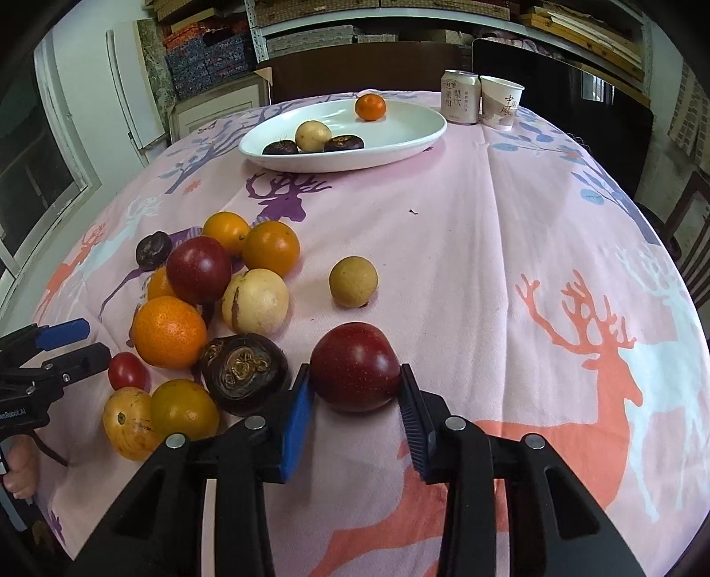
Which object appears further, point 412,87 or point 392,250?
point 412,87

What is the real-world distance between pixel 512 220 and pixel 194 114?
152.7 cm

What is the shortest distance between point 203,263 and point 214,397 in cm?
6.9

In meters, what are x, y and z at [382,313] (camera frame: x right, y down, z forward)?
(0.014, 0.006, 0.154)

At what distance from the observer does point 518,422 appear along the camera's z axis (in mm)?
106

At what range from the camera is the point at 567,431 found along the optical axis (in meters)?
0.097

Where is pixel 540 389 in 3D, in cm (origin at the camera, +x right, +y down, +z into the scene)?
(9.5, 4.5, 11.3)

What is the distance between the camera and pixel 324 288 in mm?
169

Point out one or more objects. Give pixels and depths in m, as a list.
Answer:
- dark red plum (355, 373): 0.103 m
- white plate (400, 133): 0.305 m
- dark purple fruit (243, 375): 0.117 m
- can (460, 102): 0.314 m
- paper cup (502, 107): 0.291 m

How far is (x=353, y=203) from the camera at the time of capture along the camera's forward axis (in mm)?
219

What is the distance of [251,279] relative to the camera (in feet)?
0.450

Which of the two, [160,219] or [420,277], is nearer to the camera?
[420,277]

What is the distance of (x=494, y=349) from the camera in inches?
5.15

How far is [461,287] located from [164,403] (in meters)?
0.172

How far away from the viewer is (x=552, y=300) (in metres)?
0.144

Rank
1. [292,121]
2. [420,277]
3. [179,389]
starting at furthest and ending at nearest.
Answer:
[292,121]
[420,277]
[179,389]

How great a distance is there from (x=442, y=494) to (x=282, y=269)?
5.90 inches

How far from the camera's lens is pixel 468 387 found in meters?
0.121
